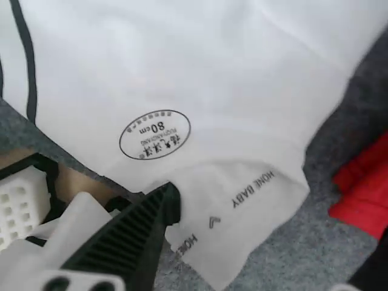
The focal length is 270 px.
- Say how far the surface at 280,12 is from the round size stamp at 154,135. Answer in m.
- ~0.089 m
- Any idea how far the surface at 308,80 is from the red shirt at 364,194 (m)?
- ~0.069 m
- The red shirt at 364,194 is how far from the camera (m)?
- ~0.149 m
